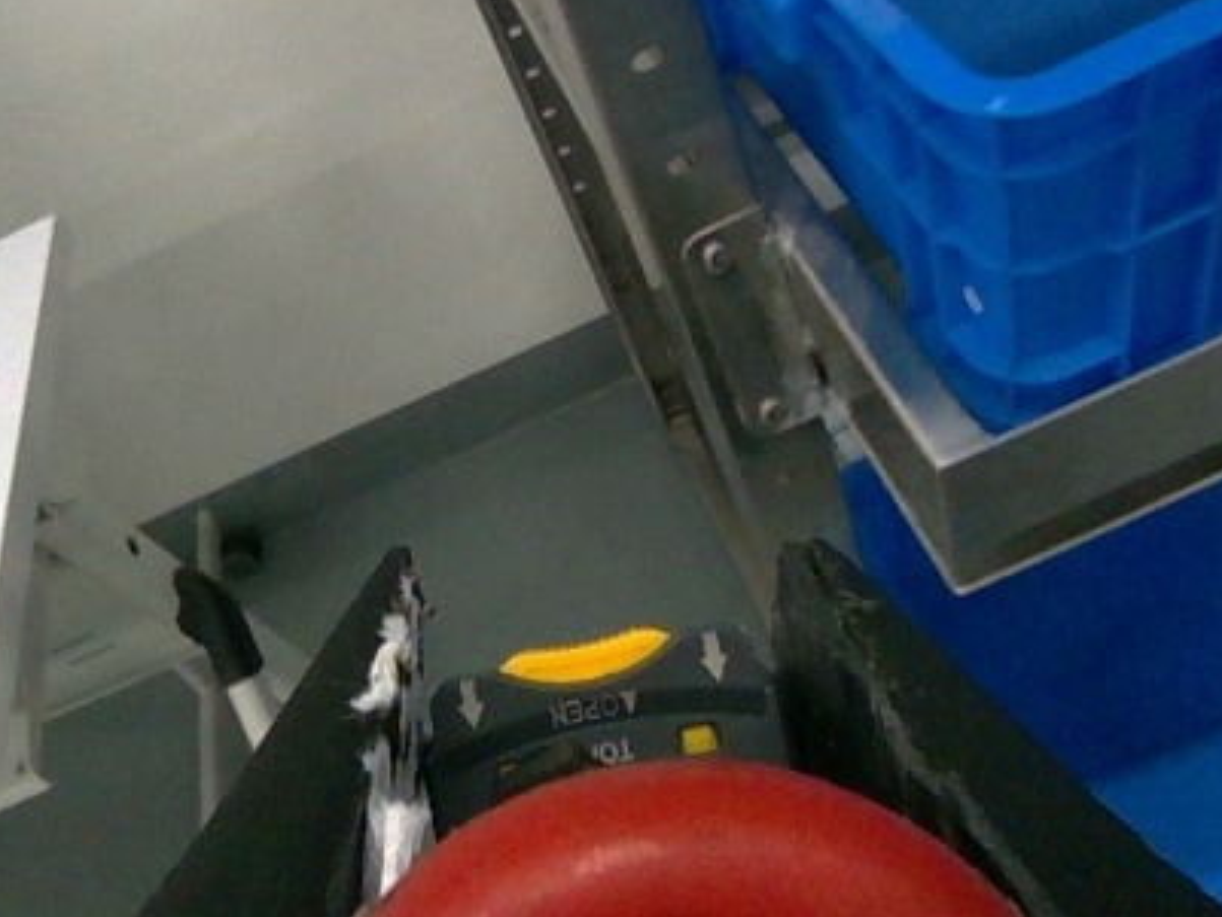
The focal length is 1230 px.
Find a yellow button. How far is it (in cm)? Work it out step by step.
Location: (611, 656)
Edges: (508, 675), (666, 644)
Size in pixels = sqrt((666 - 508)**2 + (675 - 644)**2) = 161 px
Physical size ~ 1.2 cm
Depth = focal length * physical size / size in pixels = 1230 * 1.2 / 161 = 9.2 cm
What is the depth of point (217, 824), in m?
0.067
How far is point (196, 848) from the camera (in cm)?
6.5
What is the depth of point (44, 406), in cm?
77.7
